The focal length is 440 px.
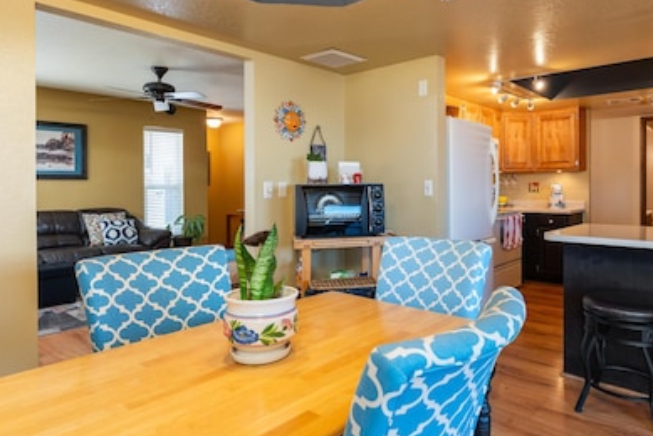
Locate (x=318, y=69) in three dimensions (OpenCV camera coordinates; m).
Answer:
(-0.05, -1.30, 3.80)

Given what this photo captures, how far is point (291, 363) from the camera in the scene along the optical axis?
1.26 m

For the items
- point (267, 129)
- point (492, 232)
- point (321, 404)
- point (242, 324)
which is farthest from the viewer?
point (492, 232)

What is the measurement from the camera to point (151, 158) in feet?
22.0

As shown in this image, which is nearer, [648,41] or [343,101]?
[648,41]

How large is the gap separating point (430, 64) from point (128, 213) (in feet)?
14.6

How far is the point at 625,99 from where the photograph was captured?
4500 mm

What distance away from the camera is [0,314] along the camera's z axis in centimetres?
245

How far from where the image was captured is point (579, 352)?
8.65 feet

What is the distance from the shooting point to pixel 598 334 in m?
2.23

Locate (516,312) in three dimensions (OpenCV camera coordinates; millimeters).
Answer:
(357, 175, 803)

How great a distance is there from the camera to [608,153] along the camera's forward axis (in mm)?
5311

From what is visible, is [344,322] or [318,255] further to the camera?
[318,255]

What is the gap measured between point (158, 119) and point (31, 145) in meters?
4.42

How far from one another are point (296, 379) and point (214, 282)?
0.80 metres

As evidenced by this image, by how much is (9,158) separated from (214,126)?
587 cm

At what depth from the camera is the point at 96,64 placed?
448 cm

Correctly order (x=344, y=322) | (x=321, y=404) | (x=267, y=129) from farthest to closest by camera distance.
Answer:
(x=267, y=129) → (x=344, y=322) → (x=321, y=404)

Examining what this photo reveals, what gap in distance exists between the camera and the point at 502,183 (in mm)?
6053

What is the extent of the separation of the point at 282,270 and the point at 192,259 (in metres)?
1.86

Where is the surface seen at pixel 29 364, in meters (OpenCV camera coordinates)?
(-1.46, 0.72, 2.53)

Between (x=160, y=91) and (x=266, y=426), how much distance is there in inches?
168

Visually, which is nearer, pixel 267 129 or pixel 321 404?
pixel 321 404
